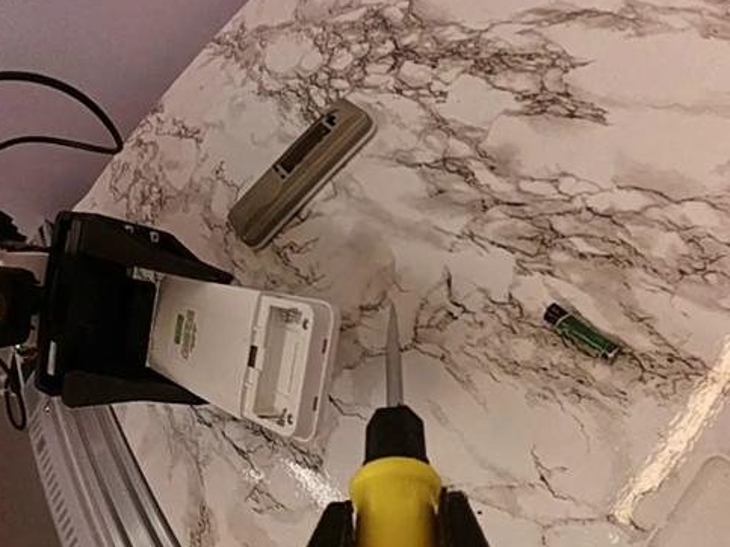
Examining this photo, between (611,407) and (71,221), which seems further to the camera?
(71,221)

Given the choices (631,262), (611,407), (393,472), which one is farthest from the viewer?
(631,262)

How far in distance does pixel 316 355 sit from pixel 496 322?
0.387 ft

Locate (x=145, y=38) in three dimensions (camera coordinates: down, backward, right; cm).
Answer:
(-33.0, -64.4, -31.3)

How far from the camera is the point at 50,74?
0.58 metres

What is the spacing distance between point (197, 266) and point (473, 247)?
0.15 m

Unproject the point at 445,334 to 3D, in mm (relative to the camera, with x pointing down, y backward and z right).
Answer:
(33, -280, 43)

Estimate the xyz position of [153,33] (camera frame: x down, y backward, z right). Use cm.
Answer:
(-33.8, -64.8, -30.4)

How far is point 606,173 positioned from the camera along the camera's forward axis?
0.27 m

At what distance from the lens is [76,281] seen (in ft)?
0.80

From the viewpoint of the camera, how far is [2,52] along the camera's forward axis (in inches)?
20.68

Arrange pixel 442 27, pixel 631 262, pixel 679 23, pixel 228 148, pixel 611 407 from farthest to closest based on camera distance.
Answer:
pixel 228 148, pixel 442 27, pixel 679 23, pixel 631 262, pixel 611 407

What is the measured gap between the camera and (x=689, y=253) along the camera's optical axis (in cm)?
22.6

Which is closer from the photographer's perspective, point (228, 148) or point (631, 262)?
point (631, 262)

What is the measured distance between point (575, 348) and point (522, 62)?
0.687 ft

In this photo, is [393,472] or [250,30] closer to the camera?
[393,472]

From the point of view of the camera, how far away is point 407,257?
315 millimetres

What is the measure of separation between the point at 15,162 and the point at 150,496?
525mm

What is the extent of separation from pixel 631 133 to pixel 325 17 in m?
0.36

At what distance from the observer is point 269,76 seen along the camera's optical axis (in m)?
0.50

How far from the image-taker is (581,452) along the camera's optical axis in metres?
0.22

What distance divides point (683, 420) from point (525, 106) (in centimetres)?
21.7

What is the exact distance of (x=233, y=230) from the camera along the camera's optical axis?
1.360 feet
